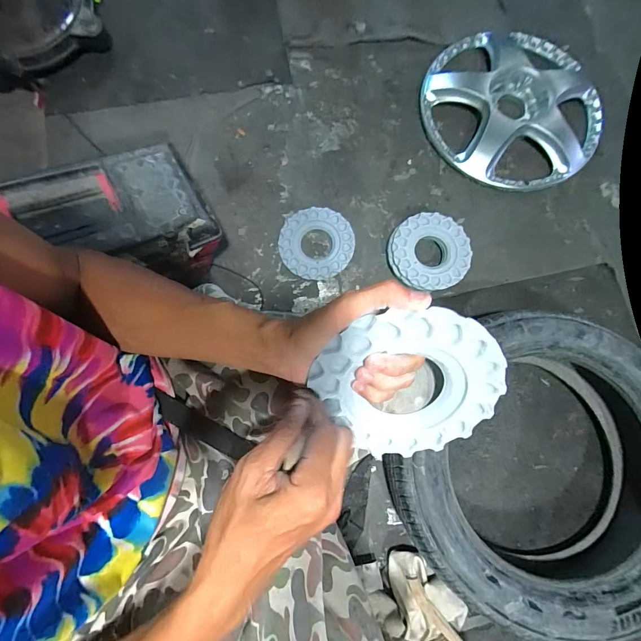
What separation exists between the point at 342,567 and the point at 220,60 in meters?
1.21

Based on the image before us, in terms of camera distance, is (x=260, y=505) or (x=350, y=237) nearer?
(x=260, y=505)

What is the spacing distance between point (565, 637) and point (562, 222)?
0.79 metres

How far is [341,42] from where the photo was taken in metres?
0.91

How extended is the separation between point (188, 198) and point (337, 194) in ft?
1.17

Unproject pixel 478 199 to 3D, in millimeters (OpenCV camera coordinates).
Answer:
(373, -286, 847)

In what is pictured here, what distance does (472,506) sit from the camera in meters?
0.70

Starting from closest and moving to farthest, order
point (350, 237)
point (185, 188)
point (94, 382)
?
point (94, 382), point (185, 188), point (350, 237)

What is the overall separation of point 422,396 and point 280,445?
14.6 cm

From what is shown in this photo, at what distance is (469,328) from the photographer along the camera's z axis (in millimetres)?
272

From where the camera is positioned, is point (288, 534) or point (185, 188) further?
point (185, 188)

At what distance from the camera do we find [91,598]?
0.28m

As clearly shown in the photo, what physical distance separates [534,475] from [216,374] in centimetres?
68.7

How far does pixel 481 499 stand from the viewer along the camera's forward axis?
0.70 m

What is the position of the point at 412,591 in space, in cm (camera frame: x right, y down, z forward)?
(15.7, 46.2, 61.0)

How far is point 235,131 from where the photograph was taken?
867 mm

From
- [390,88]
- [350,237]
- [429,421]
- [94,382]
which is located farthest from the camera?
[390,88]

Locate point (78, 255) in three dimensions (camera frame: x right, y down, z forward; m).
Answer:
(-0.225, -0.061, 0.334)

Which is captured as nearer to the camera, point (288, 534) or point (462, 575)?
point (288, 534)

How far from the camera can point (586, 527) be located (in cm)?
67.7

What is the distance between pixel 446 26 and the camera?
93.0cm

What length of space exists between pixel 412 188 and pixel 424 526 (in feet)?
2.28

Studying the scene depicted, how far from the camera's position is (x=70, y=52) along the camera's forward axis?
88.4 centimetres
